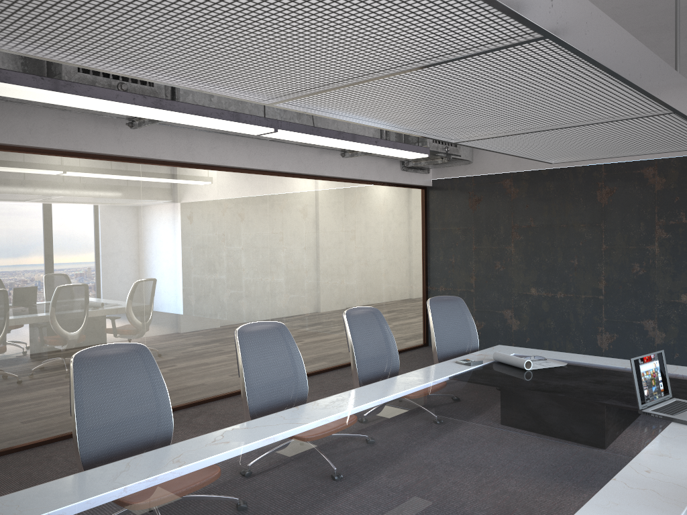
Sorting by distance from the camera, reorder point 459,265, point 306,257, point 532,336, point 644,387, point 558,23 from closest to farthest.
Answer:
point 558,23, point 644,387, point 306,257, point 532,336, point 459,265

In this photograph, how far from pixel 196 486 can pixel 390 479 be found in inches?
28.6

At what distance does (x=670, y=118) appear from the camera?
3346 mm

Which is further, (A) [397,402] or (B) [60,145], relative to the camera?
(B) [60,145]

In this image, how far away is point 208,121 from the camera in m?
3.91

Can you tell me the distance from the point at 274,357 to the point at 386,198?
201 inches

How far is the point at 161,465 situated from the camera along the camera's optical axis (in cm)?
243

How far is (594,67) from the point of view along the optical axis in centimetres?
230

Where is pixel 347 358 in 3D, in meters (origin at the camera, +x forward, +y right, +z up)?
(7.77, 0.06, -1.32)

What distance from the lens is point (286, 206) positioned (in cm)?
693

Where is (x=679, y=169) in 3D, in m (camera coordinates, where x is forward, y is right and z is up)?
(6.77, 3.82, 1.00)

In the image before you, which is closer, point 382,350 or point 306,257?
point 382,350

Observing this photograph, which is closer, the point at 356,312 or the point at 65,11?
the point at 65,11

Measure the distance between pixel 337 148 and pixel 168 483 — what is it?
4.90m

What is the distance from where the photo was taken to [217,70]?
227cm

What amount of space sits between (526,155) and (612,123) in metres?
1.30

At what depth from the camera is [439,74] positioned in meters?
2.36

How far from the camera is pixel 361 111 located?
3.04 meters

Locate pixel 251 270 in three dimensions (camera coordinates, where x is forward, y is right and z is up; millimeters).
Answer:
(6558, -1009, -144)

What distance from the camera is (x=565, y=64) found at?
226 centimetres

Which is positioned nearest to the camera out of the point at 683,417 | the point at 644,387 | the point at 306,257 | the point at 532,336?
the point at 683,417

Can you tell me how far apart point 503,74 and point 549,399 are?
1870 mm

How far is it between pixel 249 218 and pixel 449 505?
16.0 ft
